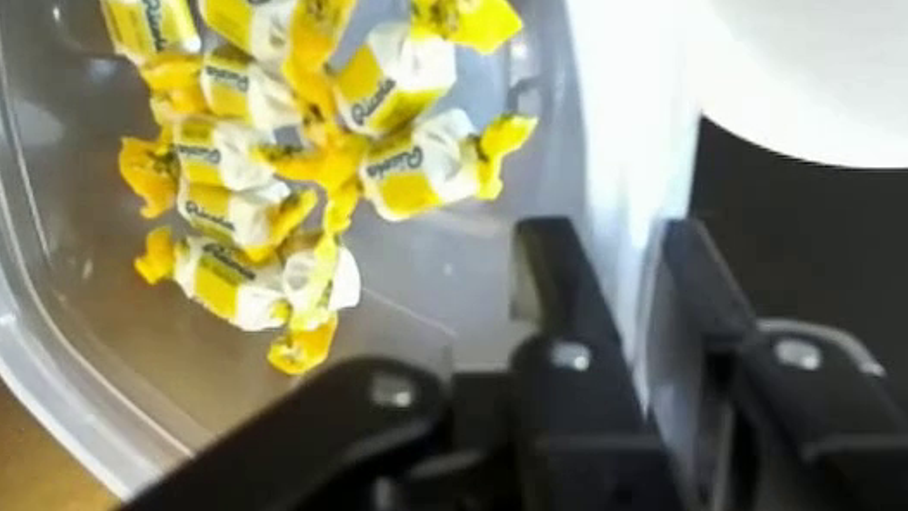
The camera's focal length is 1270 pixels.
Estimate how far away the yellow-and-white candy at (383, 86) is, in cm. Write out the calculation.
Real size ≈ 1.9 cm
Edges: (346, 124), (435, 35)
Size in the image = √((435 − 346)² + (124 − 35)²) = 126 px
Depth = focal length × real size ÷ size in the image = 1270 × 1.9 ÷ 126 = 19.2 cm
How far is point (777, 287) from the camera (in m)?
0.462
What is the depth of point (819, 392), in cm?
12.2
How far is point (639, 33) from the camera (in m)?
0.154
